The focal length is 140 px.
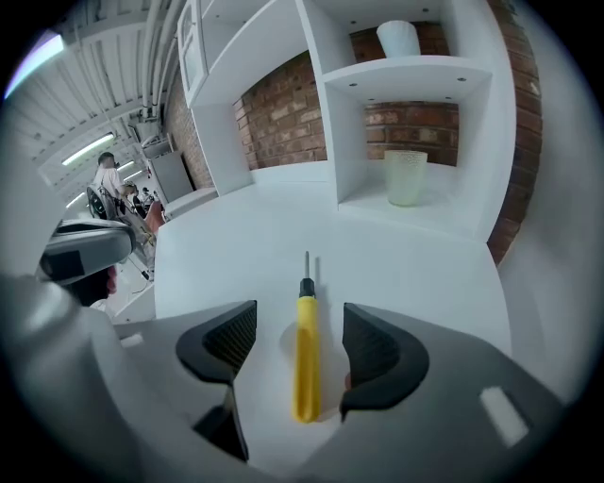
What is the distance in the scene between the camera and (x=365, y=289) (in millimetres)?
137

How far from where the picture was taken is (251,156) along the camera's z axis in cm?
84.4

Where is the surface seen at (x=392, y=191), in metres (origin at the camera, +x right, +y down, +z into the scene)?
(0.173, -0.086, 0.233)

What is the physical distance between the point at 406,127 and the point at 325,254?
489 mm

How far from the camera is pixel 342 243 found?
0.668 feet

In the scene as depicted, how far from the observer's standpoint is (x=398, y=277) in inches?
5.36

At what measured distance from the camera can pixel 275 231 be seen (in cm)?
27.3

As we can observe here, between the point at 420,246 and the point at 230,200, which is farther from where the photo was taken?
the point at 230,200

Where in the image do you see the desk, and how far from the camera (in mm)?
[406,274], 136 mm

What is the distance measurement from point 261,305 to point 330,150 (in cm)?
26.5

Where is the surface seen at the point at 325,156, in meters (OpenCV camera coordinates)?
(0.108, -0.348, 0.555)

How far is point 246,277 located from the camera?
0.182 m

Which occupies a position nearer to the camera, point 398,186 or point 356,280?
point 356,280

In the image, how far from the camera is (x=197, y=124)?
1.681 ft

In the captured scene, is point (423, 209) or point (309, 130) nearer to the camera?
point (423, 209)

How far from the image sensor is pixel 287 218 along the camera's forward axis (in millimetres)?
311

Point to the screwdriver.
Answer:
[307, 359]

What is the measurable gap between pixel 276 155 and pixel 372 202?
65.2 cm

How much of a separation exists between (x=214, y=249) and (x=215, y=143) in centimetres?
69.9
